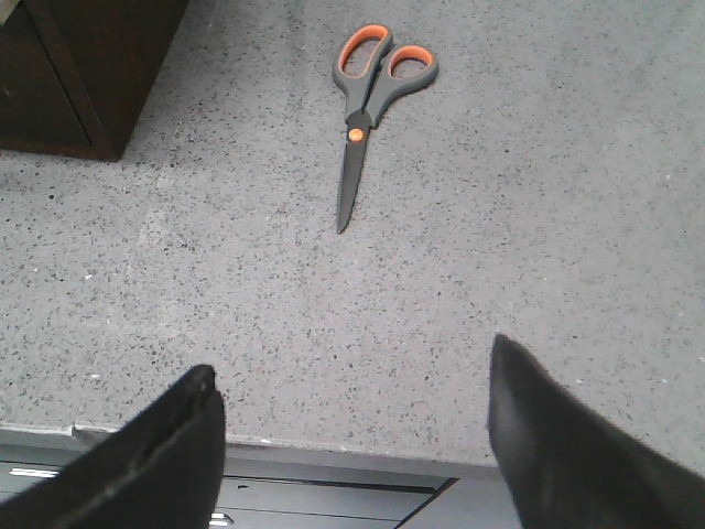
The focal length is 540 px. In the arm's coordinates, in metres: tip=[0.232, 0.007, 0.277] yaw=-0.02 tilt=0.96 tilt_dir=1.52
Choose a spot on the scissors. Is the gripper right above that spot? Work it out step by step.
Scissors: pixel (370, 90)
Where the gripper would land: (349, 522)
Error right in the image ≈ 0.018 m
Error up in the image ≈ 0.290 m
Image right, in the arm's axes = (cos(yaw), sin(yaw)) = (cos(-0.02), sin(-0.02)) = (1.000, -0.020)
Image up, in the arm's axes = (-sin(yaw), cos(yaw)) = (0.020, 1.000)
Move = error right × image right + error up × image up = 0.018 × (1.000, -0.020) + 0.290 × (0.020, 1.000) = (0.024, 0.290) m
Goal = tip + move = (0.232, 0.007) + (0.024, 0.290) = (0.256, 0.297) m
Distance to move = √(0.024² + 0.290²) = 0.291 m
Lined up (within 0.02 m)? 0.291 ≥ 0.02, so no
